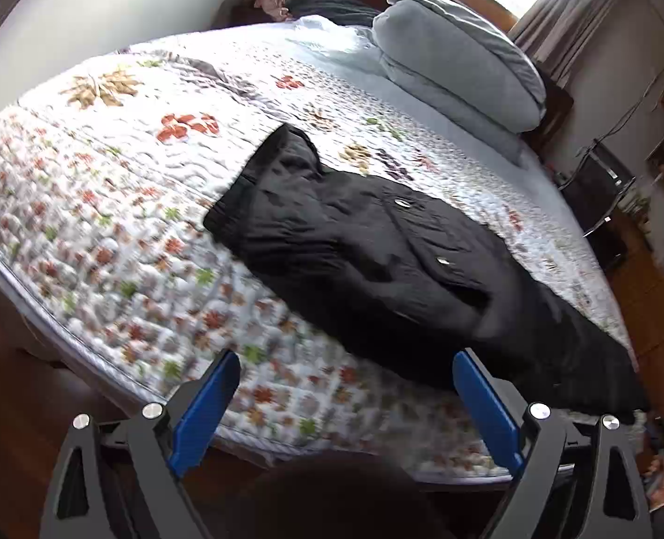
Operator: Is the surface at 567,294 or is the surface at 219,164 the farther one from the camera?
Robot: For the surface at 567,294 versus the surface at 219,164, the deeper object is the surface at 567,294.
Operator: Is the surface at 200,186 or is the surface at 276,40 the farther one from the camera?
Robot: Measured from the camera, the farther of the surface at 200,186 and the surface at 276,40 is the surface at 276,40.
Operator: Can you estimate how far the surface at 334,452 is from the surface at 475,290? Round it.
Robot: The vector from the surface at 475,290 to the surface at 334,452 has a length of 16 centimeters.
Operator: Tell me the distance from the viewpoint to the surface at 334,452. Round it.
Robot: In this image, the depth of the surface at 334,452 is roughly 16 centimeters.
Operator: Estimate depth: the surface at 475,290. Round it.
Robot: Looking through the camera, the surface at 475,290 is about 21 centimeters away.
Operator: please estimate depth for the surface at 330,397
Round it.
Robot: From the viewpoint of this photo, the surface at 330,397 is 17 centimeters away.
